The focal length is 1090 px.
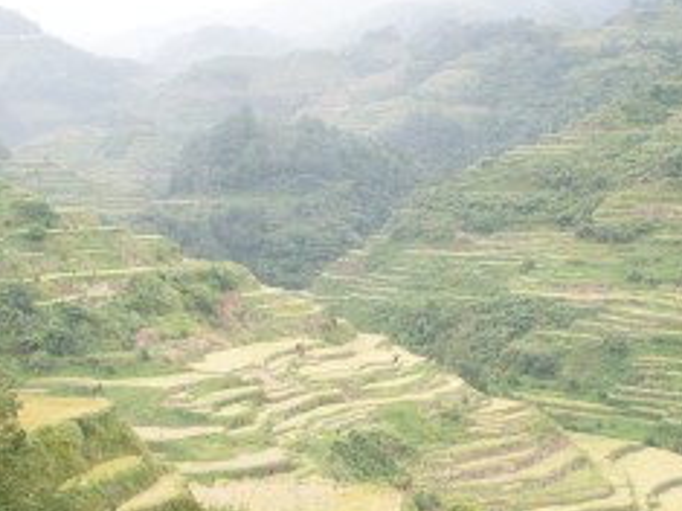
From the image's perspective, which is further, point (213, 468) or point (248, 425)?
point (248, 425)

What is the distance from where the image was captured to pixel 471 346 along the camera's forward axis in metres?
54.4

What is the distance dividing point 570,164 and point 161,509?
59.8m

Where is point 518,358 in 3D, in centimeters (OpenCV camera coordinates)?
(850, 493, 5152)

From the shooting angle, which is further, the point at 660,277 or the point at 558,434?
the point at 660,277

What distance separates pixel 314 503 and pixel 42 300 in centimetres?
2265

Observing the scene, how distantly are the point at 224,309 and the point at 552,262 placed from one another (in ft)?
72.3

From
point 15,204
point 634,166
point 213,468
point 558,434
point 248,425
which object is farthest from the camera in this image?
point 634,166

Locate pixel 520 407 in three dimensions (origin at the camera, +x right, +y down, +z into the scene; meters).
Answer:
(7.15, 6.03, 42.47)

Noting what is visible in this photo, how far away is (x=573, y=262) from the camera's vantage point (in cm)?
5973

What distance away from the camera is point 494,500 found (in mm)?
34879

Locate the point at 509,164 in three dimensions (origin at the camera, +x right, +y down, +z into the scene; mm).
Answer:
(12316, -6579, 79611)

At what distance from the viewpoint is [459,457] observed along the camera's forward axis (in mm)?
37202

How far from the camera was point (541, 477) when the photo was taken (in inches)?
1439

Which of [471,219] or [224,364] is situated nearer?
[224,364]

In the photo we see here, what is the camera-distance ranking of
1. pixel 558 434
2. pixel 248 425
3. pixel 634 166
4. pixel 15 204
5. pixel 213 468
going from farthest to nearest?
pixel 634 166
pixel 15 204
pixel 558 434
pixel 248 425
pixel 213 468

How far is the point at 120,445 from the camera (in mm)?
18977

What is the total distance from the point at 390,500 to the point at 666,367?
3010 centimetres

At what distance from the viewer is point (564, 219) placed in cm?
6685

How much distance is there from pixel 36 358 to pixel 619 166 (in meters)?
43.1

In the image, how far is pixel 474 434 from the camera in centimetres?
3926

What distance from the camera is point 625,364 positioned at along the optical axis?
158 feet

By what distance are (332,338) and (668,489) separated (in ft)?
57.3
